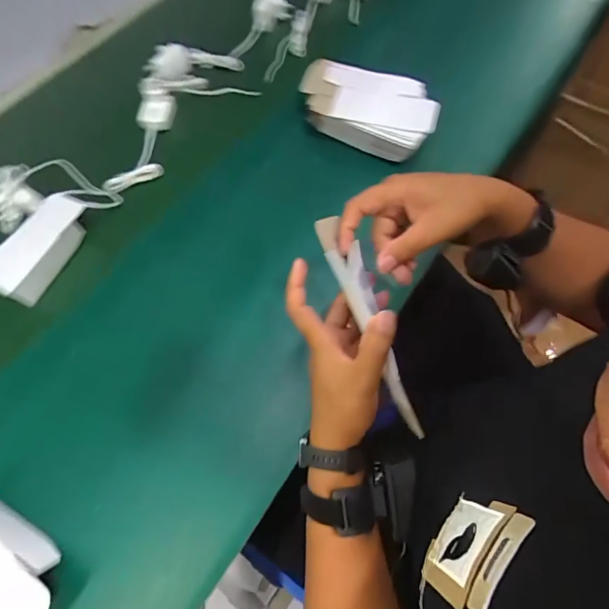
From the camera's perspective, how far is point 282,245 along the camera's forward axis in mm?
743

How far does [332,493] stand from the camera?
30.8 cm

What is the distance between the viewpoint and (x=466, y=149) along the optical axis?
91.0cm

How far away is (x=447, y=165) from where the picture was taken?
947mm

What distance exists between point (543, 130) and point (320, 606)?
3.270 feet

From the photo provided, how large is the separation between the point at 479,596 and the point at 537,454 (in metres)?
0.217

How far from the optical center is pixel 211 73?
703 millimetres

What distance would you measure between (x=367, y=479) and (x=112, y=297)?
482 millimetres

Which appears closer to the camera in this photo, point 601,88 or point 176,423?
point 176,423

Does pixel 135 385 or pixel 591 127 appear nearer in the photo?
pixel 135 385

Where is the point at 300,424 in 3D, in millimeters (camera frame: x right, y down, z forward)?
(-7, 209, 666)

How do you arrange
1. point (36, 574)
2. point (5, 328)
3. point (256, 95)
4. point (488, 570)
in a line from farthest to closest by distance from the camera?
point (256, 95) > point (5, 328) > point (36, 574) > point (488, 570)

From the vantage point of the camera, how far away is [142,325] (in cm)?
63.1

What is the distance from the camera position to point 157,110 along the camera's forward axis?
1.987 ft

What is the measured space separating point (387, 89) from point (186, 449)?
650 mm

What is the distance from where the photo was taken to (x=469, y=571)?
8.98 inches

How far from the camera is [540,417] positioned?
1.254 ft

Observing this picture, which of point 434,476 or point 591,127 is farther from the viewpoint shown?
point 591,127

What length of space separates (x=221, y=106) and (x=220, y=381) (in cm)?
46.7

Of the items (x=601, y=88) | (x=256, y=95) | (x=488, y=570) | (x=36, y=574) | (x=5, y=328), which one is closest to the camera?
(x=488, y=570)

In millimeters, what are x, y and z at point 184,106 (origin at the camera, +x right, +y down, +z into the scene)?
(-200, -329, 637)

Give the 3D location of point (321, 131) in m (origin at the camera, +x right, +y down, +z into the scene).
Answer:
(0.026, -0.271, 0.601)

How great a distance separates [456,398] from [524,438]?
7.3 cm
